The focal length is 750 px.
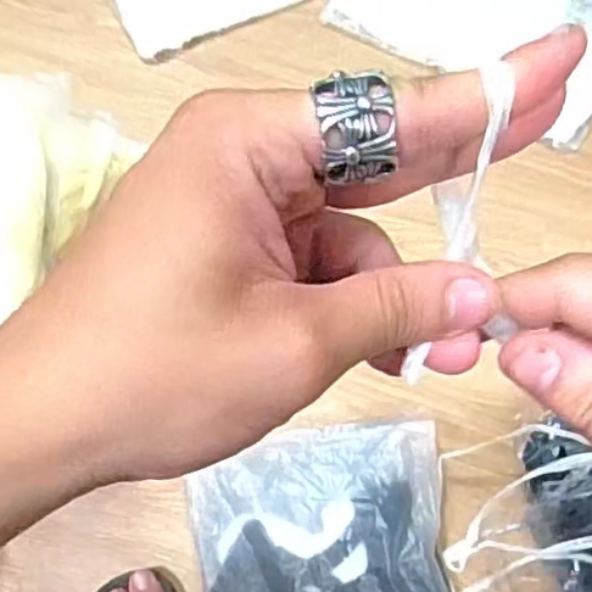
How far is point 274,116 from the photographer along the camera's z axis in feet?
0.560

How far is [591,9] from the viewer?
88.3 cm

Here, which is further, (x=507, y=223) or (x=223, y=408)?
(x=507, y=223)

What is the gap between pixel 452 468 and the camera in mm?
710

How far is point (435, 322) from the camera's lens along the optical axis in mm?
193

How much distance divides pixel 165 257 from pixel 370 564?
1.738 feet

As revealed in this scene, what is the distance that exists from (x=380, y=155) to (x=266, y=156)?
0.084 ft

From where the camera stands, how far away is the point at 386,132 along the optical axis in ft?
0.563

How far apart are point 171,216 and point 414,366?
0.077 metres

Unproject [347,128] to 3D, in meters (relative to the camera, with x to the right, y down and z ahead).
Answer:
(0.011, -0.035, 0.170)

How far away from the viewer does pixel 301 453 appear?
25.93 inches

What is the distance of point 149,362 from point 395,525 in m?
0.527

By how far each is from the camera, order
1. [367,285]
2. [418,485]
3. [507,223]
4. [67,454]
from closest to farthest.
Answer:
[67,454]
[367,285]
[418,485]
[507,223]

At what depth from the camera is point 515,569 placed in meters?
0.668

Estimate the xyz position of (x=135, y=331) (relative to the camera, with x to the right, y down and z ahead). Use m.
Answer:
(-0.034, 0.008, 0.159)

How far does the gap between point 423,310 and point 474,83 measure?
2.07 inches

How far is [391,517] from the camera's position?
639 millimetres

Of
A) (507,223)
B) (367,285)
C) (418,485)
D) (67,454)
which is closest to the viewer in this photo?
(67,454)

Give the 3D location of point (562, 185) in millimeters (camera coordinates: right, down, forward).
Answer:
(280, -112, 829)

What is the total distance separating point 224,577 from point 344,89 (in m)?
0.550

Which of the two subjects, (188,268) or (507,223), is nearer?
(188,268)

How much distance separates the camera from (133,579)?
0.650 meters

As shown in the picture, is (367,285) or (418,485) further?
(418,485)
